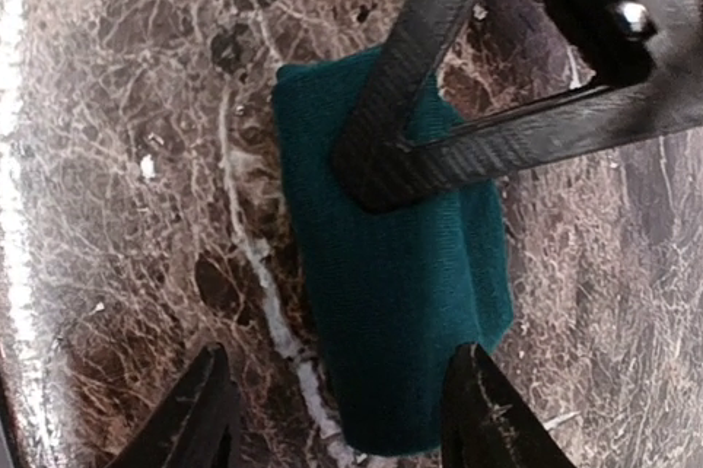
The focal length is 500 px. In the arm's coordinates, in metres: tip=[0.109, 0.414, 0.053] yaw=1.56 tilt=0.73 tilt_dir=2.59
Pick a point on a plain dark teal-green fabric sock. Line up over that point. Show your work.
Plain dark teal-green fabric sock: pixel (406, 283)
Going straight down, the gripper lands at: (271, 316)
Offset right in the picture ≈ 0.020 m
Offset up in the picture ≈ 0.011 m
Picture right, in the arm's axes = (cos(yaw), sin(yaw)) = (cos(1.56), sin(1.56)) = (0.011, 1.000)
Picture up, in the arm's axes = (-sin(yaw), cos(yaw)) = (-1.000, 0.011)
Move = offset right · picture right + offset up · picture up = 0.020 · (0.011, 1.000) + 0.011 · (-1.000, 0.011) = (-0.011, 0.020) m
Target = tip + move = (0.109, 0.414) + (-0.011, 0.020) = (0.098, 0.434) m
Length of the move = √((-0.011)² + 0.020²) = 0.023 m
Lined up before moving (within 0.02 m)? 0.023 ≥ 0.02, so no
